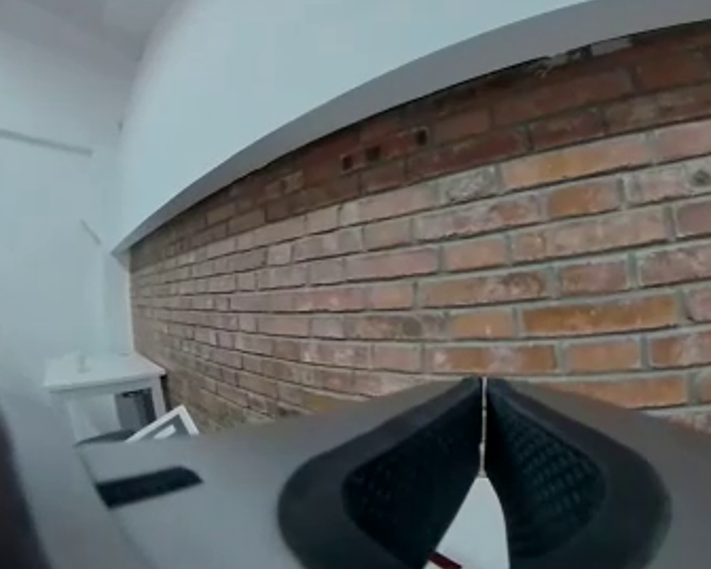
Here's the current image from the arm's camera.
From where this photo was taken, how far away is point (265,22)?
[A] 73.7cm [B] 48.1cm
A
Can you tell how far point (690,49) is from the camera?
[A] 20.8cm [B] 12.9cm
A
Looking at this photo, what's the depth of point (244,195)?
[A] 102.2cm [B] 49.7cm
A
Which is closer: point (282,157), point (578,68)?
[A] point (282,157) [B] point (578,68)
B
Does point (290,381) or point (439,371) sit farther from the camera?
[A] point (290,381) [B] point (439,371)
A
Can you measure point (265,22) to point (439,371)?
[A] 44.5cm [B] 96.0cm
B
How far from point (578,68) is point (244,195)?
[A] 59.2cm [B] 96.8cm
B
